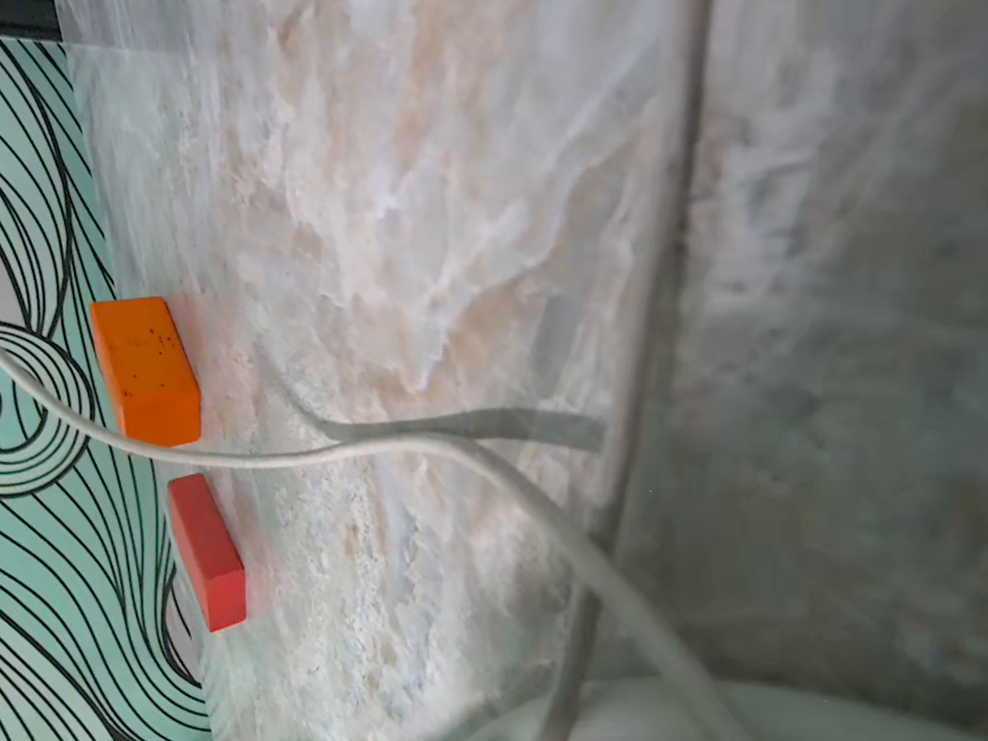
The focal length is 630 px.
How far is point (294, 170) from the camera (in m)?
0.128
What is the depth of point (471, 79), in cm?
7.5
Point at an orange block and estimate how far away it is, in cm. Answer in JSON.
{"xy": [151, 384], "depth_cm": 24.6}
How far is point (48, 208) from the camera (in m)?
0.458
